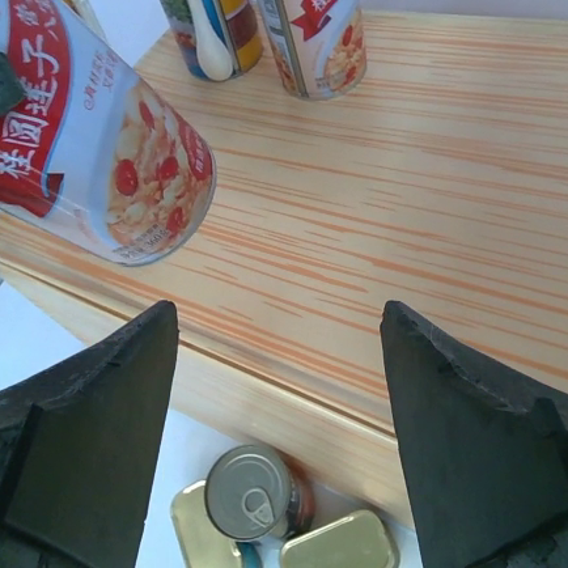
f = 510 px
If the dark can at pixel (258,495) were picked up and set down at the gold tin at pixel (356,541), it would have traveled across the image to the right.
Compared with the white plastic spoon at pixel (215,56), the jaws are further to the right in the image.
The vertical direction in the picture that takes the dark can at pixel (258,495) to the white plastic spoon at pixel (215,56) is up.
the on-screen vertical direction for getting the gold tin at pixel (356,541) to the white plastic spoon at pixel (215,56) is up
